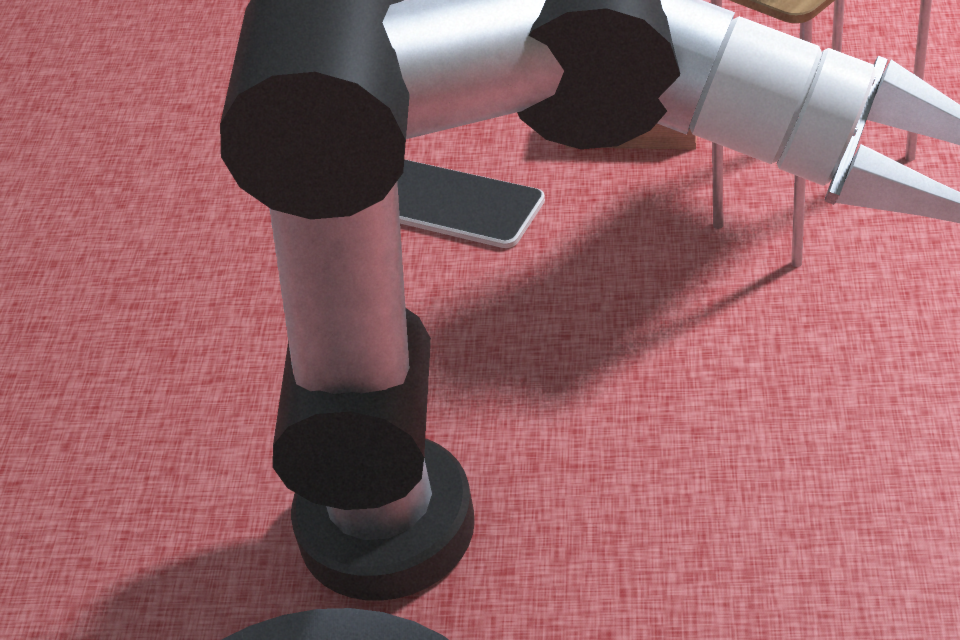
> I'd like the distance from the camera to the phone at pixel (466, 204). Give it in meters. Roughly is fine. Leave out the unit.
1.24
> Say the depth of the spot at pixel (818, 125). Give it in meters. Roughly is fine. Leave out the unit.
0.79
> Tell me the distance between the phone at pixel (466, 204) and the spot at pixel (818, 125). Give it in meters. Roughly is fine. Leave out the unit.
0.49
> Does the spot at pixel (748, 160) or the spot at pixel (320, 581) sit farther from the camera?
spot at pixel (748, 160)
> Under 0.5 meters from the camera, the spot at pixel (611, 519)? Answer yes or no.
No.
